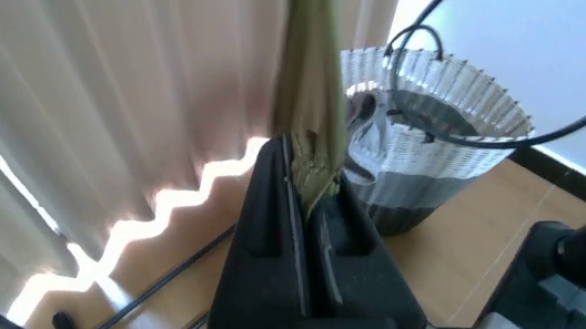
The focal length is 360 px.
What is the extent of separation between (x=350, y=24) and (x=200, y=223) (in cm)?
81.8

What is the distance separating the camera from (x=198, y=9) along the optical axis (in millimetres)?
784

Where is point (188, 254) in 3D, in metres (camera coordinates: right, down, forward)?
(-0.307, 0.262, 1.025)

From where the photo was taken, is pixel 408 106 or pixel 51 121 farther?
pixel 408 106

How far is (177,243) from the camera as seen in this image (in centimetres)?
104.5

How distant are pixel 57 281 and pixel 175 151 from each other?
1.558ft

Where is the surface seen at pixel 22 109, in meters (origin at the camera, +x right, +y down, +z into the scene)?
(-0.515, -0.106, 0.640)

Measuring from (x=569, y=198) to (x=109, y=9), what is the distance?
1.446m

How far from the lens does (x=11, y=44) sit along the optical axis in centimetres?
57.2

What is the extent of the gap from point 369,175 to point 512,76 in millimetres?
798

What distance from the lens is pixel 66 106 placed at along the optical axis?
68.9 cm

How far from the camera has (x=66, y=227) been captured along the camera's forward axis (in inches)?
32.81

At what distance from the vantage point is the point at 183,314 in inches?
36.09

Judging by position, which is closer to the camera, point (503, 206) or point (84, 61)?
point (84, 61)

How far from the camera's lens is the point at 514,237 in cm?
112.6

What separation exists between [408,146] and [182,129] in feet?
1.864

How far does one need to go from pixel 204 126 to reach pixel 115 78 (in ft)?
1.037

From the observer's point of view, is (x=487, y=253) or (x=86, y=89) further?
(x=487, y=253)

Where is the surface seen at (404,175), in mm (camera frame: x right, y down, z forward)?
(263, 26, 874)

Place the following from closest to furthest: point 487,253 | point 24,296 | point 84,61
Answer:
1. point 84,61
2. point 24,296
3. point 487,253

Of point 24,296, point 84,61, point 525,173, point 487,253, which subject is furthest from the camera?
point 525,173

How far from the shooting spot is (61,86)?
65.7 centimetres

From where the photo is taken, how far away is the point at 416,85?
40.94 inches
